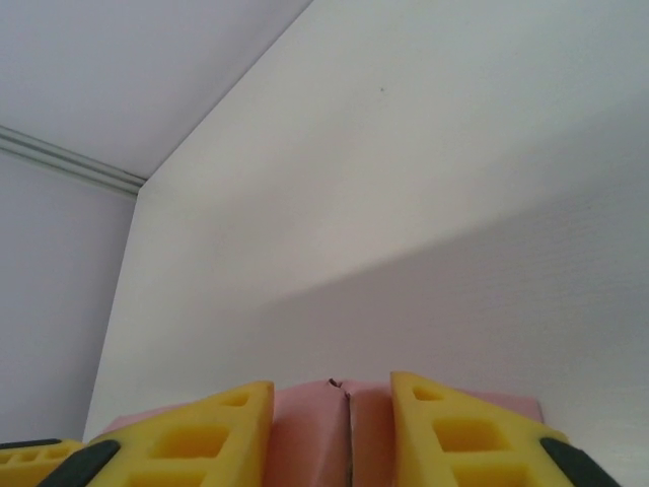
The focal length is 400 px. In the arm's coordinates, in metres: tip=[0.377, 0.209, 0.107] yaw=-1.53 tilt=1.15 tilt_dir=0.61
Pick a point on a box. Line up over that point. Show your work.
Box: pixel (304, 431)
Spot straight below the gripper: (330, 393)
Offset right in the image ≈ 0.005 m (measured in the arm's xy plane; from this camera angle, the point appears left of the landing spot)
Offset up in the image ≈ -0.008 m
Image right, in the arm's axes = (cos(yaw), sin(yaw)) = (cos(-1.53), sin(-1.53)) = (0.041, -0.999)
Image up, in the arm's axes = (-sin(yaw), cos(yaw)) = (0.999, 0.041)
Move = offset right × image right + offset up × image up = 0.005 × (0.041, -0.999) + (-0.008) × (0.999, 0.041) = (-0.008, -0.005) m
New position = tip + move = (0.377, 0.209) + (-0.008, -0.005) = (0.369, 0.204) m
Distance to move = √((-0.008)² + (-0.005)²) = 0.009 m
Lined up before the move (within 0.02 m)? 0.009 < 0.02, so yes
